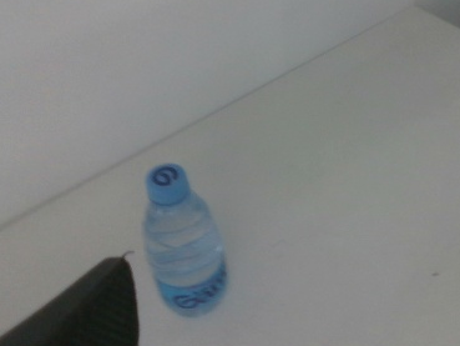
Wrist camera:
Of the two objects, the bottle and the blue cap at 166,180, the one with the shorter real length is the blue cap.
The move from the blue cap at 166,180 to the bottle at 180,229 in camera left/right, up/down and forward/back is 0.007 m to the right, 0.040 m down and 0.017 m forward.
